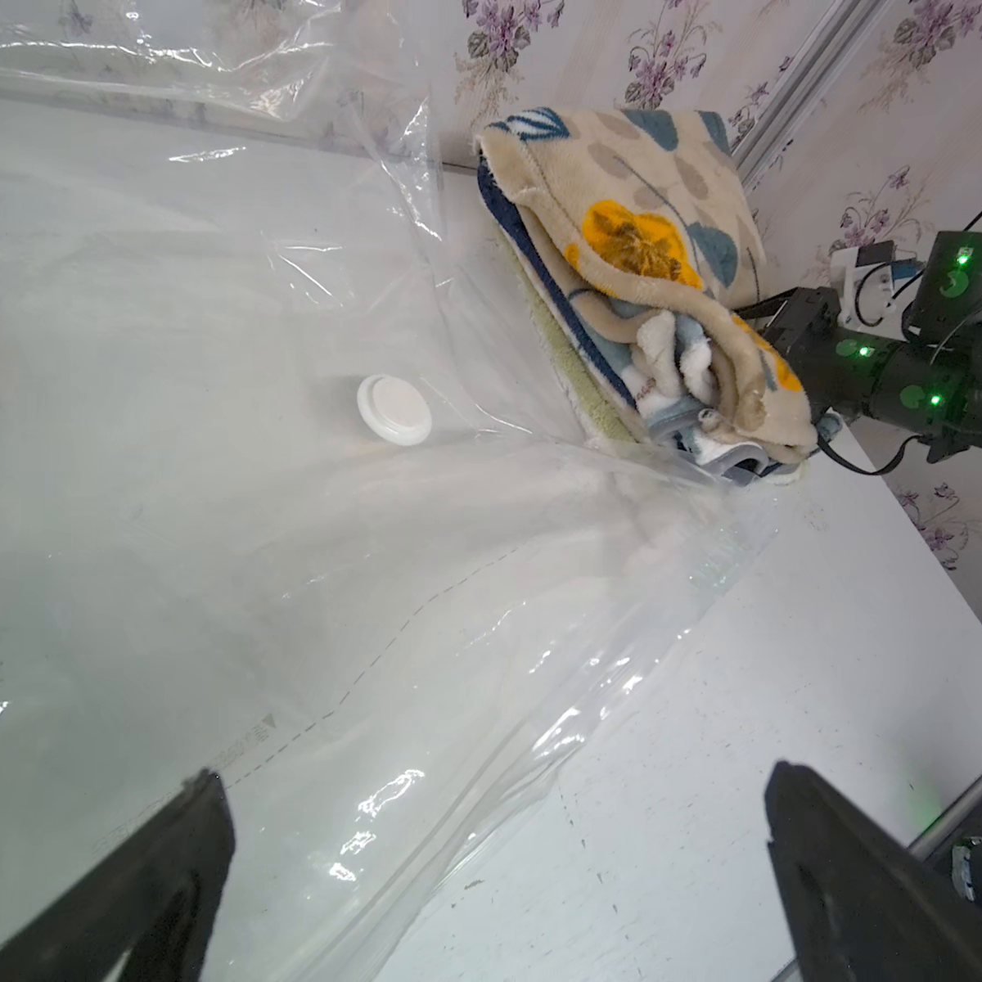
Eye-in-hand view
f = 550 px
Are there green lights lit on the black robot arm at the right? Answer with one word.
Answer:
Yes
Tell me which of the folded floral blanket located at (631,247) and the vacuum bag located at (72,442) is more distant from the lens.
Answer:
the folded floral blanket
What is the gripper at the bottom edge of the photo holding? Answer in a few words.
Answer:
Nothing; its jaws are open.
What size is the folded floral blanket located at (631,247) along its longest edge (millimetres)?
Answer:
356 millimeters
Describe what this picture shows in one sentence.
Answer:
A large clear plastic bag with a round white cap lies spread on a white table, with a folded patterned blanket beside it, a black robot arm at the right and flowered wallpaper behind.
